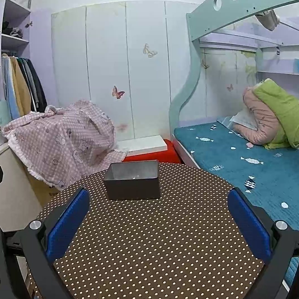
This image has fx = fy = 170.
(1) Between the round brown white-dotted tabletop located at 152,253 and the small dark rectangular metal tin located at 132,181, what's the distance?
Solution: 18.5 cm
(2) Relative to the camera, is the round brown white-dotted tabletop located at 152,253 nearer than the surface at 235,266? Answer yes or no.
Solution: no
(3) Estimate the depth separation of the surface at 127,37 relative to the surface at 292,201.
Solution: 77.4 cm
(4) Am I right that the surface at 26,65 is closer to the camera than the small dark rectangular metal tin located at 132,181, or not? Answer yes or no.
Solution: no
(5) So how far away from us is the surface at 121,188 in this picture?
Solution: 43.5 cm
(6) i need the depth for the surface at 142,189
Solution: 43.3 cm
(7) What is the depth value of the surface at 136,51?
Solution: 145.9 cm
